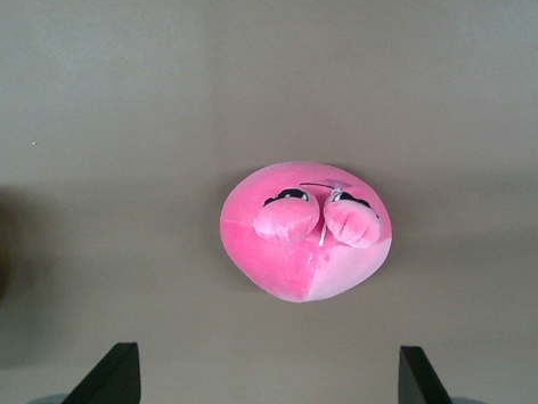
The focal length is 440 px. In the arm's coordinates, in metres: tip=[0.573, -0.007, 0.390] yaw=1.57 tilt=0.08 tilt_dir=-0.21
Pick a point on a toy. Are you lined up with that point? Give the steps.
Toy: at (304, 228)
Where the gripper would land: (291, 223)
Gap right in the picture ≈ 0.011 m
Gap up in the picture ≈ -0.006 m
Picture right, in the arm's axes = (cos(yaw), sin(yaw)) = (cos(1.57), sin(1.57)) = (0.001, 1.000)
Picture up, in the arm's axes = (-sin(yaw), cos(yaw)) = (-1.000, 0.001)
Move = gap right · picture right + gap up · picture up = 0.011 · (0.001, 1.000) + (-0.006) · (-1.000, 0.001) = (0.006, 0.011) m
New position = tip + move = (0.573, -0.007) + (0.006, 0.011) = (0.579, 0.004) m
Distance to move = √(0.006² + 0.011²) = 0.013 m
Lined up (within 0.02 m)? 0.013 < 0.02, so yes
